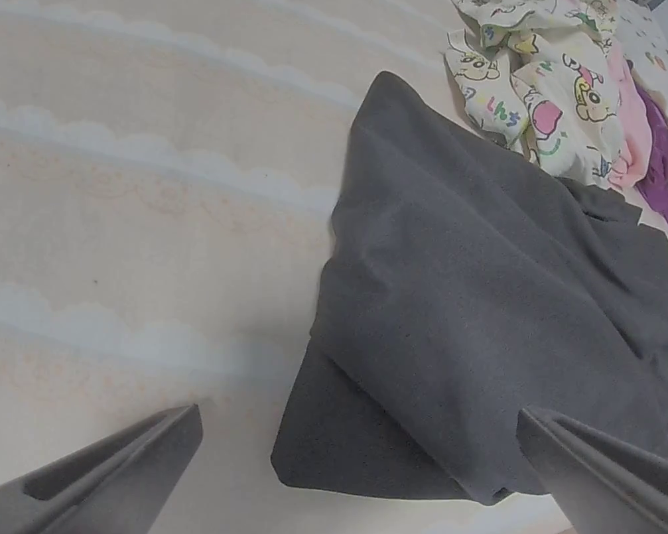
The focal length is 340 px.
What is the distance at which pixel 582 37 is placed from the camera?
0.21 meters

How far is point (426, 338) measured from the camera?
122 millimetres

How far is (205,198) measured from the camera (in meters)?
0.14

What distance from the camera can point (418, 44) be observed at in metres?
0.24

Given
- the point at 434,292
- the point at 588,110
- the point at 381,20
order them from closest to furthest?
the point at 434,292 → the point at 588,110 → the point at 381,20

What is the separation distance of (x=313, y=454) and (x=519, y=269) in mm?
115

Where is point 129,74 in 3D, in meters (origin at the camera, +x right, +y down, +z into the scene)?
(-0.101, -0.091, 0.139)

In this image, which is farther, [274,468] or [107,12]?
[107,12]

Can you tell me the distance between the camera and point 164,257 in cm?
12.2

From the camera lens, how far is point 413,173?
0.504 feet

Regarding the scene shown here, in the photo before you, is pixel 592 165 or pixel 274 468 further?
pixel 592 165

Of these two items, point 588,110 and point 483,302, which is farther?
point 588,110

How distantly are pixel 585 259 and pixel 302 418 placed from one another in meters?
0.18

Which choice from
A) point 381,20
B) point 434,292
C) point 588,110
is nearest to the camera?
point 434,292

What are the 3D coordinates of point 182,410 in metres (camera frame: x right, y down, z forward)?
(-0.041, 0.039, 0.087)

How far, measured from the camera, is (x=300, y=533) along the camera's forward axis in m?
0.11

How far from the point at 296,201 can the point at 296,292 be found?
1.65 inches

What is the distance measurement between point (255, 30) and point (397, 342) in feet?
0.63

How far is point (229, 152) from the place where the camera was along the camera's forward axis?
0.483 ft

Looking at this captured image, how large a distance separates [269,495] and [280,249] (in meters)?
0.09

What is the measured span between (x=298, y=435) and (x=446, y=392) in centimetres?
5.3

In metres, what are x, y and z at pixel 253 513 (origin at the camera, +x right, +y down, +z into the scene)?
(-0.029, 0.087, 0.106)

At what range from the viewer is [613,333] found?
15.6 centimetres
